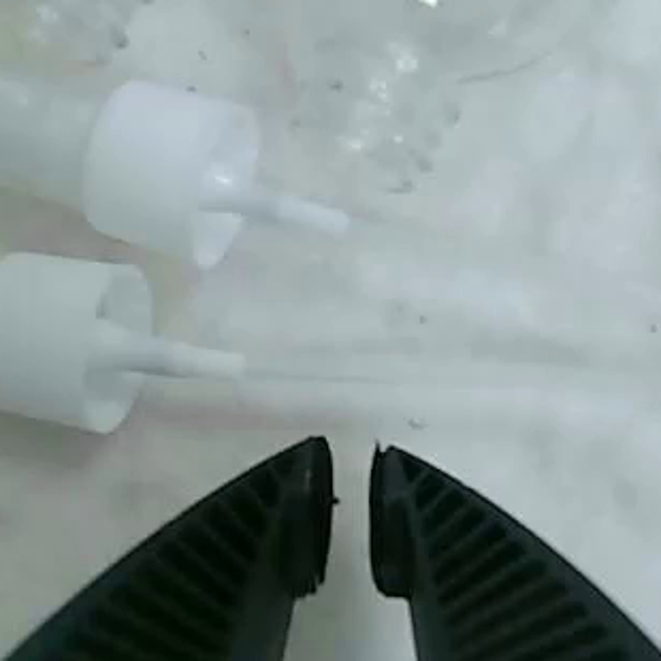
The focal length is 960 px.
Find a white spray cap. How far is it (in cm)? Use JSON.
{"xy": [152, 160], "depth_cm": 12.5}
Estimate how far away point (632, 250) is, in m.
0.142
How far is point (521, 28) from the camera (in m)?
0.146
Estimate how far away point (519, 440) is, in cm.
13.9
